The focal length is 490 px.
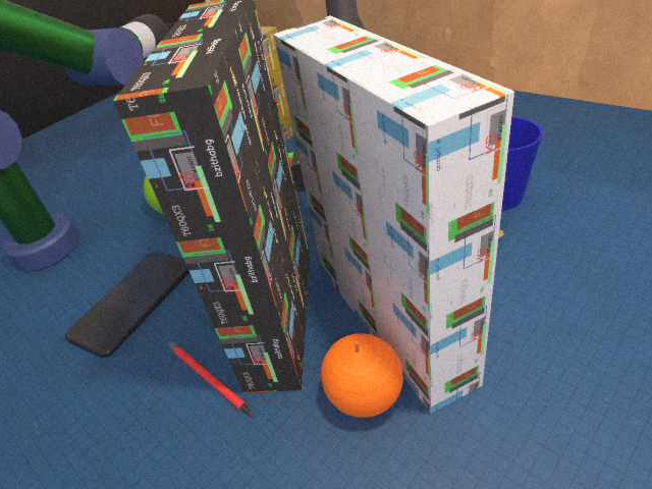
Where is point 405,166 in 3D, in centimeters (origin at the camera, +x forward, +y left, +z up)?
(28.0, -4.5, 4.4)

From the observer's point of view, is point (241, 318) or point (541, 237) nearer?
point (241, 318)

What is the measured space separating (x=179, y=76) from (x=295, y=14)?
3.042 ft

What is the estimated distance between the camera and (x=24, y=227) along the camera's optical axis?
0.621 metres

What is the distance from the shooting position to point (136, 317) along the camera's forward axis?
21.21 inches

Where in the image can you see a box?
(226, 184)

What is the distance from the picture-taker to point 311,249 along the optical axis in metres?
0.598

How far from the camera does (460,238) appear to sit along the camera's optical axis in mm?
303

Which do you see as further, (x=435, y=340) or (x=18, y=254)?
(x=18, y=254)

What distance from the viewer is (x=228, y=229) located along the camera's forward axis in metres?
0.324

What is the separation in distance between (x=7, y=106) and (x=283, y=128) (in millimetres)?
612

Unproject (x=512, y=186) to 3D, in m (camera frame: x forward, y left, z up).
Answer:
(0.574, -0.215, 0.066)

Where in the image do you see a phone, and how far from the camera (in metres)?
[127,304], 0.557 metres

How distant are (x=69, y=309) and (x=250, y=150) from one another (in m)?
0.380

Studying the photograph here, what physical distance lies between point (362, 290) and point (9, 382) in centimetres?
38.8

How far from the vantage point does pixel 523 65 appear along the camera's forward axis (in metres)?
0.843

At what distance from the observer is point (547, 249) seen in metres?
0.542

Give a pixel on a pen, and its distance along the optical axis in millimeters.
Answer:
[210,378], 462 millimeters

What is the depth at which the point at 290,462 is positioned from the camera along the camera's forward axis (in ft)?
1.305
